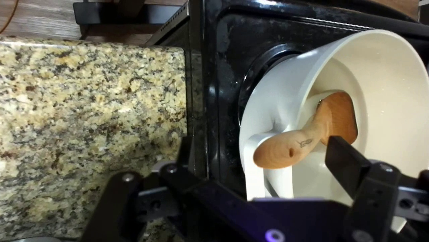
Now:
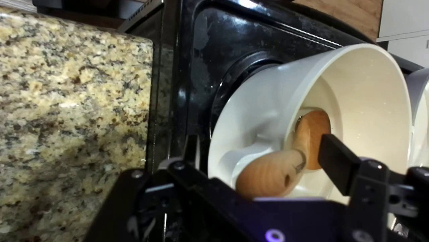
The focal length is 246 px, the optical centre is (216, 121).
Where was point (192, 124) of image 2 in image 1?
[223, 116]
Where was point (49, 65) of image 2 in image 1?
[107, 81]
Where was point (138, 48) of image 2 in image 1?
[172, 57]
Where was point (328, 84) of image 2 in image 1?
[347, 67]
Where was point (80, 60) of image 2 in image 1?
[130, 74]
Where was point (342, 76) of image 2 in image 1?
[357, 58]
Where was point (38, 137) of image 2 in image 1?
[106, 137]
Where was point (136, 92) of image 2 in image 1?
[175, 94]
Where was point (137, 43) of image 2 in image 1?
[171, 53]
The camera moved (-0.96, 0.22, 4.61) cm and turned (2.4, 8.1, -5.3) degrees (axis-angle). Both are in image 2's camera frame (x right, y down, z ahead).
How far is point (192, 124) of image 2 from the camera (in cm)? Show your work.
In image 1: (223, 116)
Lens distortion: small
Without the rotation = (223, 116) rotated by (-2.4, -8.1, 5.3) degrees = (188, 125)
Parallax in x = 188 - 192 = -4 px, too small to triangulate
Depth ≈ 26.0 cm
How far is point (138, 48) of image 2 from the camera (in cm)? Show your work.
In image 1: (172, 57)
Lens distortion: small
Without the rotation = (172, 57) rotated by (-2.4, -8.1, 5.3) degrees = (142, 60)
Parallax in y = 60 - 48 = 12 px
Pixels from centre = 60 - 121 = -61 px
Depth = (focal length · move down - pixels from centre · move ahead) / parallax = (246 · 0.22 - (-61) · 4.61) / 12 = (54.12 - (-281.21)) / 12 = 335.33 / 12 = 27.9 cm
